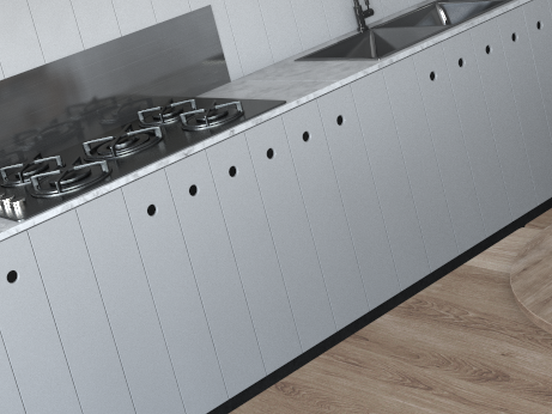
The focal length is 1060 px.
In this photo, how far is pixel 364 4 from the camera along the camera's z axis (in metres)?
4.27

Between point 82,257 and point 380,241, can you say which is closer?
point 82,257

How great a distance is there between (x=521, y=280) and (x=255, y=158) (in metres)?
1.62

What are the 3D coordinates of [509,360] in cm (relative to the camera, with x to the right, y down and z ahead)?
(33, 21, 157)

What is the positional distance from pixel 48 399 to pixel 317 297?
97 centimetres

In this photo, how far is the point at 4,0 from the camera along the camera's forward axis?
3297 mm

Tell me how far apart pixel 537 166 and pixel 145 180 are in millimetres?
1746

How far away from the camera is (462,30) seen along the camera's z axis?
12.5 feet

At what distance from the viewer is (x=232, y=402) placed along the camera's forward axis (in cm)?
333

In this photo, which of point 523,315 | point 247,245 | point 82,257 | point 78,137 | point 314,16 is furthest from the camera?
point 314,16

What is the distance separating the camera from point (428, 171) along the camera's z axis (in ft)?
12.3

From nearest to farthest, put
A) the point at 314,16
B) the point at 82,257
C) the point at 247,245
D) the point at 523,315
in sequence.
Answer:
the point at 523,315 → the point at 82,257 → the point at 247,245 → the point at 314,16

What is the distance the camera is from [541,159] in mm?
4145

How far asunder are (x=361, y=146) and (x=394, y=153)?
16 cm

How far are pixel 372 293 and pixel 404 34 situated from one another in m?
1.02

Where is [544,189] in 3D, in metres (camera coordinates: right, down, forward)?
(1.02, -0.07, 4.17)

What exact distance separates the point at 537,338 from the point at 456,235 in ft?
7.52

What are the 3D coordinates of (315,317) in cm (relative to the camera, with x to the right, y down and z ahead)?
(12, 35, 350)

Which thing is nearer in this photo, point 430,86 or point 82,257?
point 82,257

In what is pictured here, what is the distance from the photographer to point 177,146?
3155mm

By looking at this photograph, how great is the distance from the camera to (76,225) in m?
2.92

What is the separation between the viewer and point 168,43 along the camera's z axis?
3.70 m

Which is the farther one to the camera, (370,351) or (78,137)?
(78,137)
